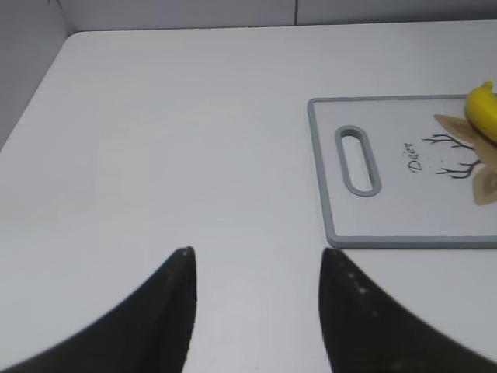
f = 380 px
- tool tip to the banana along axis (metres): 0.358
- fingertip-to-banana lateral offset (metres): 0.269 to the right
